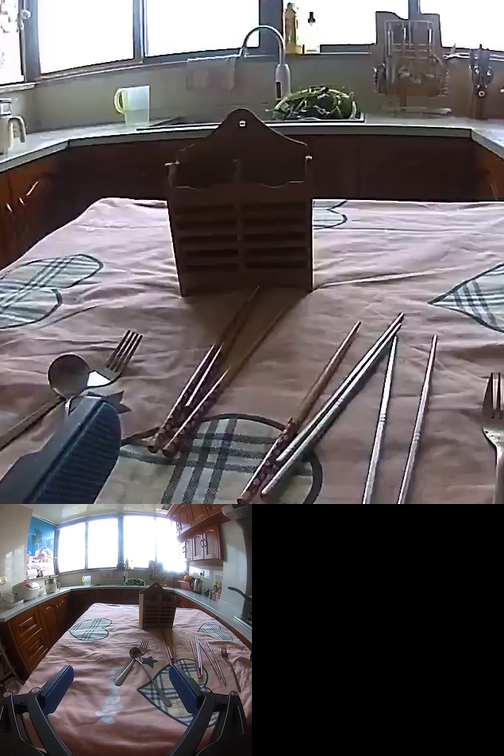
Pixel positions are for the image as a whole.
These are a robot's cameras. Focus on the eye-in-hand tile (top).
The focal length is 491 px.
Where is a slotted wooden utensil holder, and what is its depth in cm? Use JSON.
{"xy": [242, 224], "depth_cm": 47.8}
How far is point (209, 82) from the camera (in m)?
1.987
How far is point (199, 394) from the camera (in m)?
0.336
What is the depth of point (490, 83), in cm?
180.5
